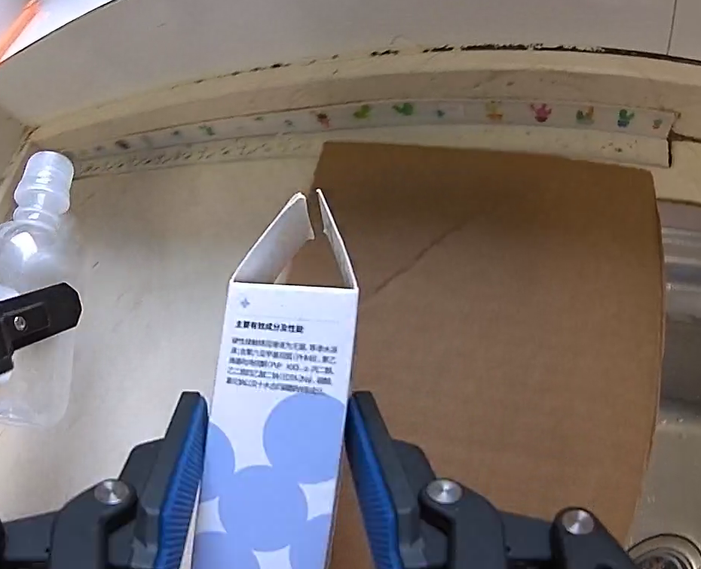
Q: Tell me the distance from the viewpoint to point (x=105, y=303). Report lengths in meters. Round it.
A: 0.25m
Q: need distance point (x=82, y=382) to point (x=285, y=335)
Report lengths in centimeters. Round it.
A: 18cm
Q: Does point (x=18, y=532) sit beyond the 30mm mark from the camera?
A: Yep
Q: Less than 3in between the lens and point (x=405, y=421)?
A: Nope
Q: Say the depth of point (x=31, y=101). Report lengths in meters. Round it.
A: 0.26m
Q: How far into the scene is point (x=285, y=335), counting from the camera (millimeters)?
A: 112mm
